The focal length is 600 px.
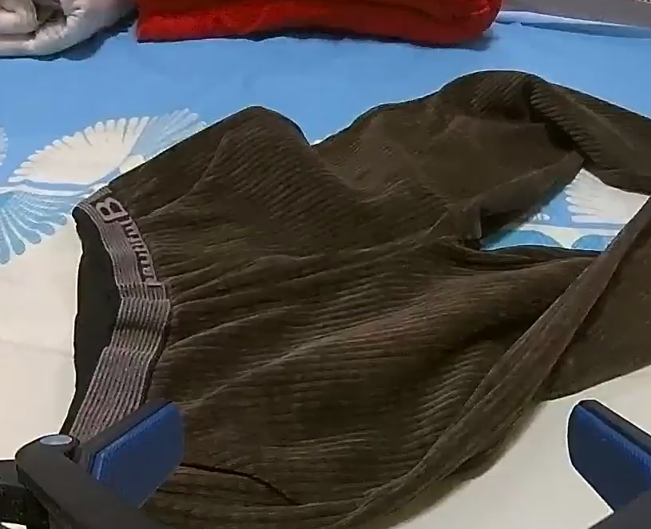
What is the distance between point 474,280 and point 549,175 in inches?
8.16

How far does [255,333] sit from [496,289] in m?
0.18

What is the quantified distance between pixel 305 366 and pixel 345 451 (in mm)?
62

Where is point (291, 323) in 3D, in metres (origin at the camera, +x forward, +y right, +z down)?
(0.442, -0.026, 0.043)

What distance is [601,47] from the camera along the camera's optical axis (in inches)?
37.75

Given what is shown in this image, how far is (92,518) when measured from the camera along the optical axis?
0.07m

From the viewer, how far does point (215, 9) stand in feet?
2.85

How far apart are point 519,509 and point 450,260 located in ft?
0.72

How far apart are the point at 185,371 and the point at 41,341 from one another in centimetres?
12.9

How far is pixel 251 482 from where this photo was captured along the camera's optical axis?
0.34 metres

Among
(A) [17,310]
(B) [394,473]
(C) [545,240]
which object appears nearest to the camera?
(B) [394,473]

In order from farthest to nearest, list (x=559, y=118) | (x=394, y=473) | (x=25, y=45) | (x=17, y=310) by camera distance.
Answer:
(x=25, y=45) > (x=559, y=118) > (x=17, y=310) > (x=394, y=473)

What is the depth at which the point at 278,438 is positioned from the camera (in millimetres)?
366

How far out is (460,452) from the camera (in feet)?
1.15

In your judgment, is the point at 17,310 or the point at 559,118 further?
the point at 559,118

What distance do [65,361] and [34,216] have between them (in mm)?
203

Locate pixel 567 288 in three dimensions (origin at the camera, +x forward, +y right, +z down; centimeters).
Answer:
(44.9, 19.2, 1.9)

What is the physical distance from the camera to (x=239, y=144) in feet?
1.82

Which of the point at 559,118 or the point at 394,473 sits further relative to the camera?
the point at 559,118

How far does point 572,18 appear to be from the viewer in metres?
1.04

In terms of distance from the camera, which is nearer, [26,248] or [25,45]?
[26,248]

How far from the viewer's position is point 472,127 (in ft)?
2.22

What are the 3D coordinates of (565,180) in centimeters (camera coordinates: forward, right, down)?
(61.7, 26.3, -9.2)
